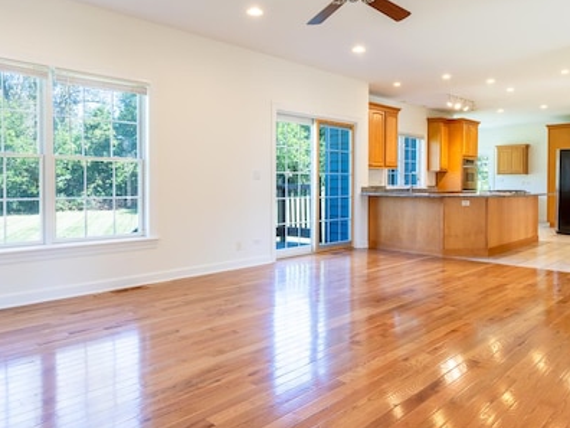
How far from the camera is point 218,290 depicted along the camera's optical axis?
4.77 metres

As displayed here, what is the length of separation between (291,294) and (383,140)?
4.70 metres

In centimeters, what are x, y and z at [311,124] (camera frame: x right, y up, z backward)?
(42, 137, -694)

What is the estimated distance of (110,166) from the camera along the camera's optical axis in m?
4.90

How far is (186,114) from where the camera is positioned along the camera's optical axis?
5374 millimetres

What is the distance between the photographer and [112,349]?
314 centimetres

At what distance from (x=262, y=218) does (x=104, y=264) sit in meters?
2.15

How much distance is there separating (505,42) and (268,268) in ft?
13.2

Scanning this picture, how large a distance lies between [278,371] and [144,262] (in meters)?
2.85

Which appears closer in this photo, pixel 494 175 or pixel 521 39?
pixel 521 39

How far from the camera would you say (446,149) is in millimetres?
10039

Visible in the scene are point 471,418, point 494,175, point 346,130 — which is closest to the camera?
point 471,418

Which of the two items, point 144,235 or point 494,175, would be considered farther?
point 494,175

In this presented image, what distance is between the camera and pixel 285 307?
4.08 metres

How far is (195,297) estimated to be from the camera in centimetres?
447

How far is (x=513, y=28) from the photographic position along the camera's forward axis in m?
4.73

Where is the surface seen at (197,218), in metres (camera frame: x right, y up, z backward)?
(-1.03, -0.05, -5.55)

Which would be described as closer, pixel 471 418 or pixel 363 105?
pixel 471 418

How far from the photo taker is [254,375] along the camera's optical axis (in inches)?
105

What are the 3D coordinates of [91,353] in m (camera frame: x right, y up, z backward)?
(-1.23, -0.89, -3.07)

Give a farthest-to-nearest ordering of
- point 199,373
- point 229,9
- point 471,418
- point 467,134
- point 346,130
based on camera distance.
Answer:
point 467,134 → point 346,130 → point 229,9 → point 199,373 → point 471,418

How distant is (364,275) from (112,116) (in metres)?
3.31

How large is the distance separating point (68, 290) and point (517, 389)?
3986 millimetres
